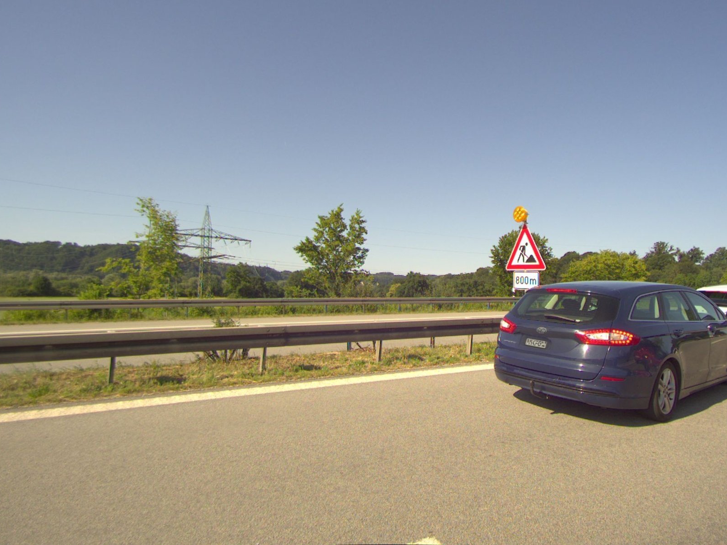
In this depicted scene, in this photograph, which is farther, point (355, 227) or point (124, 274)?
point (355, 227)

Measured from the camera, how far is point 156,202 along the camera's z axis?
23.2 meters

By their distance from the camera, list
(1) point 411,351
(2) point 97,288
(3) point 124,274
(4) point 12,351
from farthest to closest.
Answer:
(3) point 124,274, (2) point 97,288, (1) point 411,351, (4) point 12,351

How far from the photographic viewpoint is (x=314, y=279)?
2874 centimetres

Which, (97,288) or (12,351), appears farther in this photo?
(97,288)

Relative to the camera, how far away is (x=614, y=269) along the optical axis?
4461cm

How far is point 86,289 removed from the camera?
64.7ft

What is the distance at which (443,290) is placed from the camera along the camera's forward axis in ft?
94.4

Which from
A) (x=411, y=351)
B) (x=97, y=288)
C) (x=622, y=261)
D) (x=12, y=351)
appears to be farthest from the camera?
(x=622, y=261)

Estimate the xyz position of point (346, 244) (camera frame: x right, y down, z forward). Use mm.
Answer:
(-951, -1610, 26651)

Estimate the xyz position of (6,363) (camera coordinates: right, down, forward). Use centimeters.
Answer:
(-492, 121, 648)

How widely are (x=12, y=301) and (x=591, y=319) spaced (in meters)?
18.6

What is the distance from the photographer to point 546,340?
471cm

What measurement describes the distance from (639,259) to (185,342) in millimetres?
47063

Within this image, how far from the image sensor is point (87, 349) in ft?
18.4

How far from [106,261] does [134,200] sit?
3135 mm

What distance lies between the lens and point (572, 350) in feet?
14.9

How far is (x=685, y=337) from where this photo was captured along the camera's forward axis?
196 inches

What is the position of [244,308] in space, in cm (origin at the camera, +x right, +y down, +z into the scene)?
(-575, 170, 2212)

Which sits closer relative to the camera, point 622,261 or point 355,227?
point 355,227

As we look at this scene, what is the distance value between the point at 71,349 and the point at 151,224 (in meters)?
18.4

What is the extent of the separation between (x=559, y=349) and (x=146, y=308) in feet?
66.5

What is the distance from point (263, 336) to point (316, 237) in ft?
73.2
